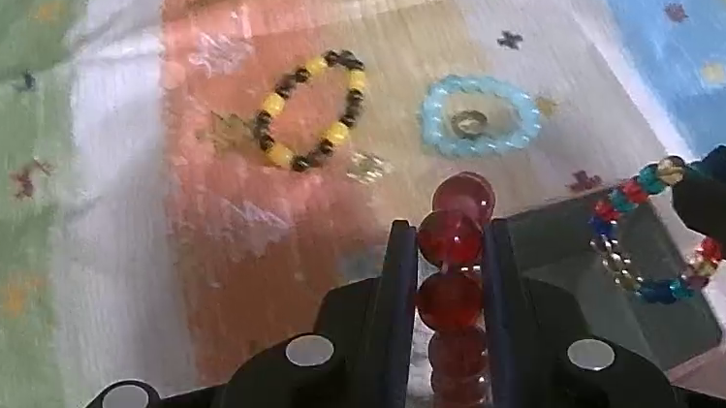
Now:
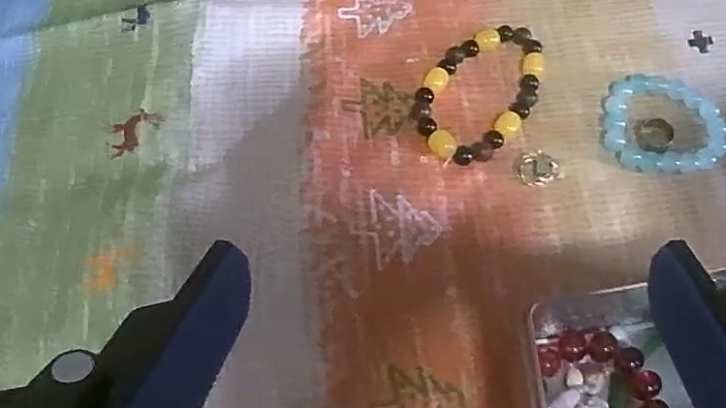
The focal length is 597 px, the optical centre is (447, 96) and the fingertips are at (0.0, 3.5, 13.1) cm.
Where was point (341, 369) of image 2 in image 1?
[208, 348]
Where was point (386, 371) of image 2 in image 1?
[246, 346]
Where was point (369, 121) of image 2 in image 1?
[219, 145]
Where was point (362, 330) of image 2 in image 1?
[222, 314]
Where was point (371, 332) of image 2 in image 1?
[231, 315]
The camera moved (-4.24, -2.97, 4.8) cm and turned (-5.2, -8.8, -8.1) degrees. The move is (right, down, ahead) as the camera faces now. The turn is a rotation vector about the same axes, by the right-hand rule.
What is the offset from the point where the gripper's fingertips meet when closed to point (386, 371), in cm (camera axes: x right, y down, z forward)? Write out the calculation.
In image 1: (246, 346)
Lens distortion: significant, but it mostly cancels in the depth
With the camera's turn undone = (246, 346) rotated by (5.2, 8.8, 8.1) degrees = (321, 254)
Parallax in y = 254 − 371 = -117 px
Pixels from centre = 254 − 96 = 158 px
Depth = (focal length × move down − pixels from centre × move ahead) ÷ parallax = (597 × (-2.97) − 158 × 4.8) ÷ (-117) = (-1773.09 − 758.4) ÷ (-117) = -2531.49 ÷ (-117) = 21.6 cm
Right of the camera ≈ -2.4 cm
Down from the camera ≈ 10.8 cm
Offset = (right, down, depth) − fingertips = (-2.4, 10.8, 21.6) − (0.0, 3.5, 13.1) = (-2.4, 7.3, 8.5) cm
Between the fingers? no
